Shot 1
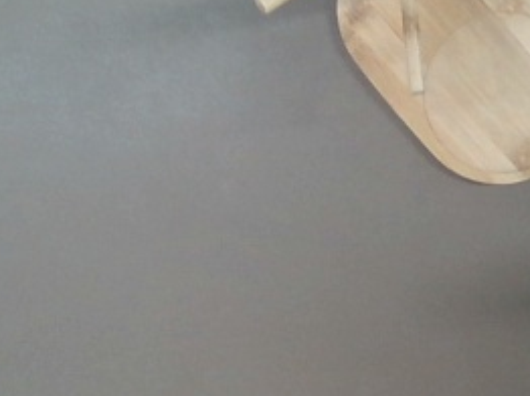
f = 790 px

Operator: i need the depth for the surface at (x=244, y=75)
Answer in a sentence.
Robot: In this image, the depth of the surface at (x=244, y=75) is roughly 24.1 inches.
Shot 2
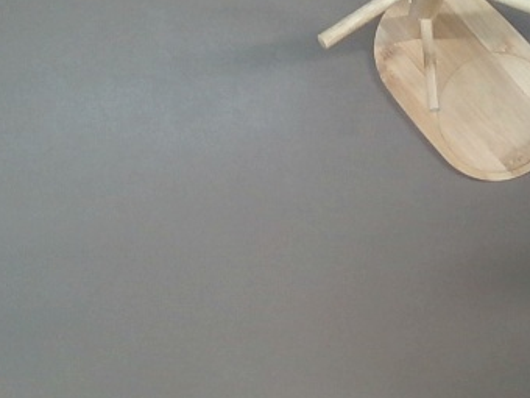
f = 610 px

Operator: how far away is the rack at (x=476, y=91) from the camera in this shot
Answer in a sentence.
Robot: The depth of the rack at (x=476, y=91) is 22.9 inches.
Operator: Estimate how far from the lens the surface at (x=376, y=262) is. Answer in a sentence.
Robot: Looking through the camera, the surface at (x=376, y=262) is about 24.9 inches away.
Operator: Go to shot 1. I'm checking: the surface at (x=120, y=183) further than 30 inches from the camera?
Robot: No
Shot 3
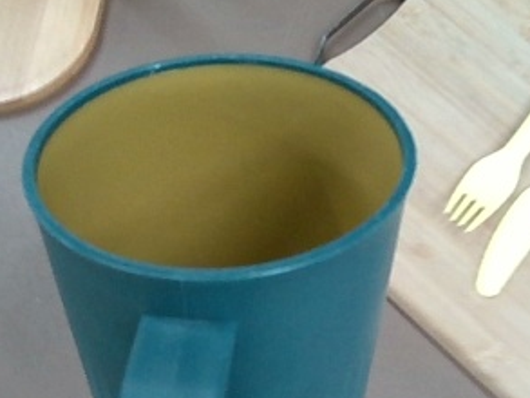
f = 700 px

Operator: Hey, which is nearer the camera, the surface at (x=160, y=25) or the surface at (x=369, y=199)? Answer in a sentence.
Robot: Depth-wise, of the surface at (x=160, y=25) and the surface at (x=369, y=199), the nearer is the surface at (x=369, y=199).
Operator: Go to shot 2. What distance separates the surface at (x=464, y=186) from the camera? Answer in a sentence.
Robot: Seen from the camera, the surface at (x=464, y=186) lies at a depth of 23.8 inches.
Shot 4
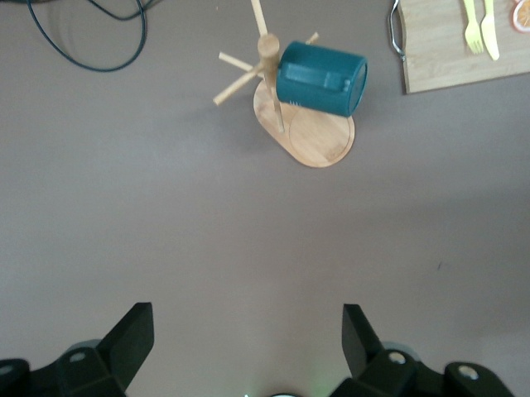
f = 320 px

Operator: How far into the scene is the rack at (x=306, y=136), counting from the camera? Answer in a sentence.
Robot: The z-distance from the camera to the rack at (x=306, y=136) is 24.9 inches.
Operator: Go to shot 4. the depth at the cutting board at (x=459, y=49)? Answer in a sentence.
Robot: From the look of it, the cutting board at (x=459, y=49) is 23.2 inches from the camera.
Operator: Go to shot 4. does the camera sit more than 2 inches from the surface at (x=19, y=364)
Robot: Yes
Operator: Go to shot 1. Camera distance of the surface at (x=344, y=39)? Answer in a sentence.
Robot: The surface at (x=344, y=39) is at a depth of 23.2 inches.
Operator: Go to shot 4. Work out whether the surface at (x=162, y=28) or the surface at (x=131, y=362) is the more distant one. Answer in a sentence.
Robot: As for the surface at (x=162, y=28) and the surface at (x=131, y=362), the farther away is the surface at (x=162, y=28).
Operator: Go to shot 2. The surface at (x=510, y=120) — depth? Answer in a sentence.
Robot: Measured from the camera, the surface at (x=510, y=120) is 22.8 inches away.
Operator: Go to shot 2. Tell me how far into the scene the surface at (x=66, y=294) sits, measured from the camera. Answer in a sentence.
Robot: The z-distance from the camera to the surface at (x=66, y=294) is 27.7 inches.
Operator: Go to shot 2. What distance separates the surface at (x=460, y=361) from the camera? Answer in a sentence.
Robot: The distance between the camera and the surface at (x=460, y=361) comes out to 24.7 inches.
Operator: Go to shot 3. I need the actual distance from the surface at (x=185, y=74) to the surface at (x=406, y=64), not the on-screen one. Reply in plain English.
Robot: Straight-line distance, the surface at (x=185, y=74) to the surface at (x=406, y=64): 11.4 inches.
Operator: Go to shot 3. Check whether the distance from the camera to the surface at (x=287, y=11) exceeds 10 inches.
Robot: Yes
